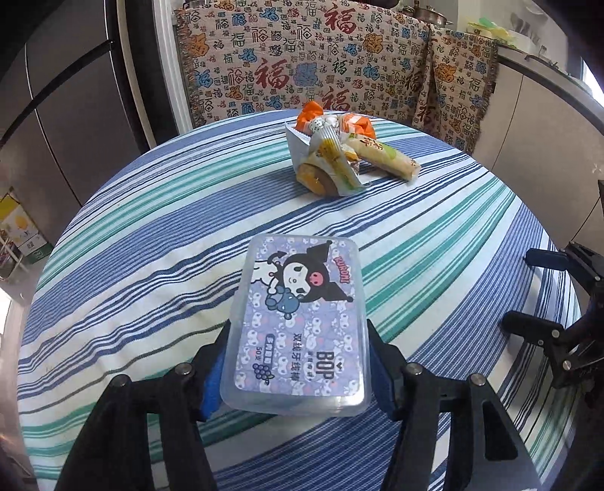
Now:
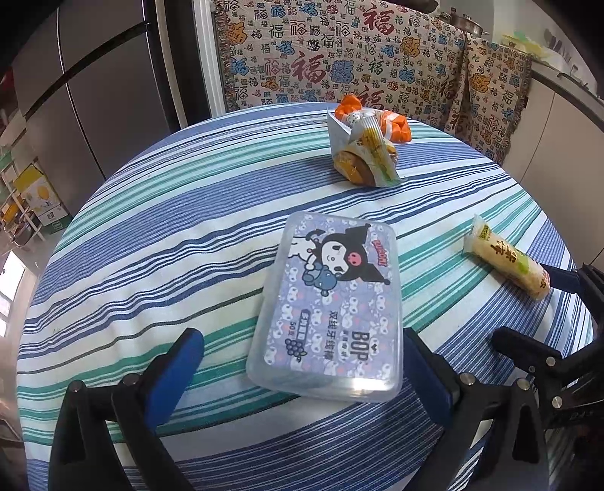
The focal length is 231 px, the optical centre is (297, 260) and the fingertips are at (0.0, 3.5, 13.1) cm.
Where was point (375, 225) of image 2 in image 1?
[337, 241]
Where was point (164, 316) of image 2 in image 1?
[146, 348]
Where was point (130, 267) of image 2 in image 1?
[108, 301]
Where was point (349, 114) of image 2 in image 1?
[311, 121]
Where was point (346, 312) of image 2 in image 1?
[309, 333]
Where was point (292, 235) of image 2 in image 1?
[254, 259]
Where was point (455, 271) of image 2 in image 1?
[426, 274]
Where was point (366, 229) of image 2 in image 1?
[327, 246]
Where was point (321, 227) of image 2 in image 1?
[282, 249]
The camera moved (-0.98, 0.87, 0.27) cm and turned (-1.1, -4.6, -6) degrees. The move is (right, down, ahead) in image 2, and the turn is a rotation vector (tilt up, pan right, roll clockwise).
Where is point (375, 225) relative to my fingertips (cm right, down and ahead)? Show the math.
Match in image 1: (337, 241)
Lens distortion: too large to triangulate
Depth by eye ≈ 11.5 cm
Right of the camera = (x − centre x) × depth ÷ focal length = (375 − 297) × 11.5 ÷ 231 = 3.9 cm
Down from the camera = (y − centre y) × depth ÷ focal length = (225 − 260) × 11.5 ÷ 231 = -1.7 cm
From the fingertips = (right, down, depth) − fingertips = (3.9, -1.7, 11.5) − (0.0, 3.5, 13.1) = (3.9, -5.2, -1.6) cm
Is that point where the fingertips would close? no
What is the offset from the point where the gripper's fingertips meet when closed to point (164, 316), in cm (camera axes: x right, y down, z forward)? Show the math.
Match in image 1: (146, 348)
Lens distortion: too large to triangulate
Depth by eye ≈ 11.8 cm
Right of the camera ≈ -7.9 cm
Down from the camera ≈ 3.3 cm
From the fingertips = (right, down, depth) − fingertips = (-7.9, 3.3, 11.8) − (0.0, 3.5, 13.1) = (-7.9, -0.2, -1.3) cm
Is that point where the fingertips would close? no
